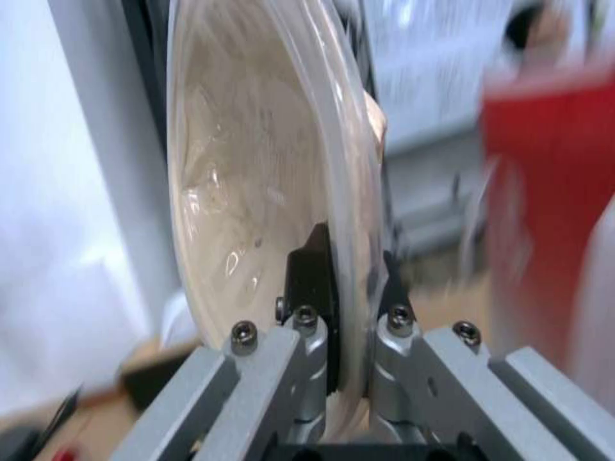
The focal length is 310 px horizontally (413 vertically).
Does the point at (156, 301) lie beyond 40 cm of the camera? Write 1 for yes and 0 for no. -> 1
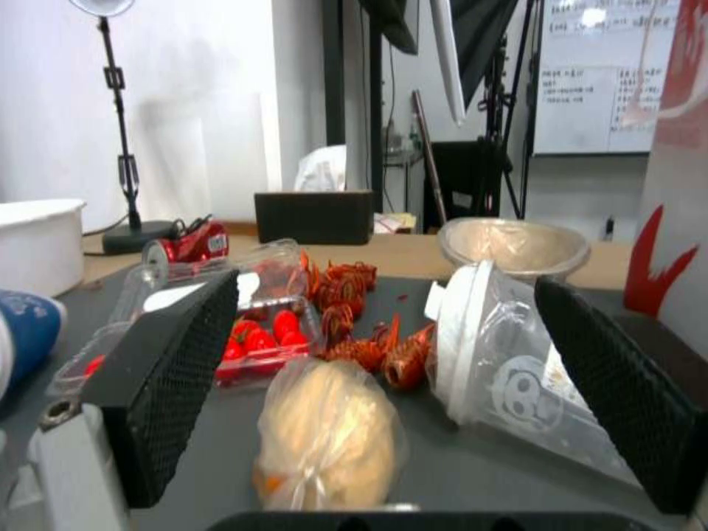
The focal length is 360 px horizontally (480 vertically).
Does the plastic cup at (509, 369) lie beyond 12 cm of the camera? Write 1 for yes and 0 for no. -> 1
